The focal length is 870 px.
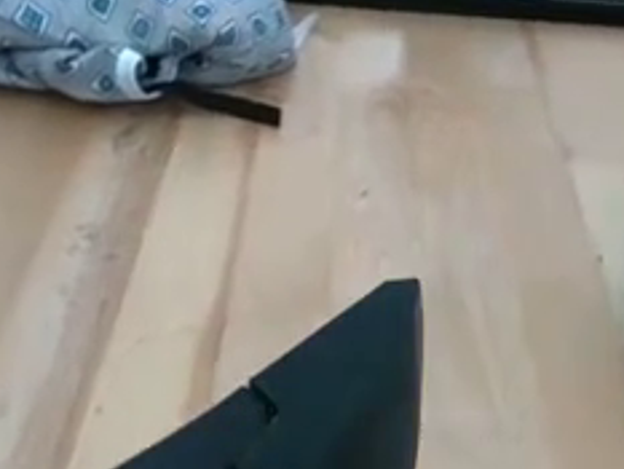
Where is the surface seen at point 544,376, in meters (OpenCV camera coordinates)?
(0.105, 0.064, 0.382)

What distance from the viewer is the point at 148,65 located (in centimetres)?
53.7

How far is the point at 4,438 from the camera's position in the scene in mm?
362

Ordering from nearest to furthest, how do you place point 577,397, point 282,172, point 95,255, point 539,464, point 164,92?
point 539,464, point 577,397, point 95,255, point 282,172, point 164,92

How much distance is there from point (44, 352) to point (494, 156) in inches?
10.67

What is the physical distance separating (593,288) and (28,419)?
261 millimetres

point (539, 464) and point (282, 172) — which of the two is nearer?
point (539, 464)

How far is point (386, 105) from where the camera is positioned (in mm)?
566

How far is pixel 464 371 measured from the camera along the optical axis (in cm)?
38.5

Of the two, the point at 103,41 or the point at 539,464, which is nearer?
the point at 539,464

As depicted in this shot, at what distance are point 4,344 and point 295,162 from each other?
0.186 metres

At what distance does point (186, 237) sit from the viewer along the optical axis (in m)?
0.457

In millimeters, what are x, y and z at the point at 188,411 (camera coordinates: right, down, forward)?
(-47, 70, 371)

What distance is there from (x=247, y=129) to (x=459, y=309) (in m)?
0.192

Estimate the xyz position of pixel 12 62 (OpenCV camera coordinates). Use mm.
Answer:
(-174, -103, 549)

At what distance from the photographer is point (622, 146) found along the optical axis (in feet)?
1.753

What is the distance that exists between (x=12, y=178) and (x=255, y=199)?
0.419 feet

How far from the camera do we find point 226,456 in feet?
0.215

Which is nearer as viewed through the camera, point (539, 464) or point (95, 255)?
point (539, 464)

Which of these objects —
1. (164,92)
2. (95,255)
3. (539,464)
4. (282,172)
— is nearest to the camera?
(539,464)

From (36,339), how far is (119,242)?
0.070 meters

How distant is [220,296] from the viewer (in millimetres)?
424

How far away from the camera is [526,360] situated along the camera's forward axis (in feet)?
1.276
